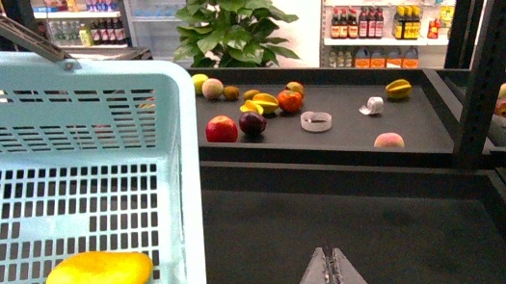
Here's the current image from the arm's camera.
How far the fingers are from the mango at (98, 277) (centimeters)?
43.1 centimetres
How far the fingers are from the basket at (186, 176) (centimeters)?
30.3 centimetres
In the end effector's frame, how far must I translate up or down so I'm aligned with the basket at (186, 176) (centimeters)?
down: 12.7 centimetres
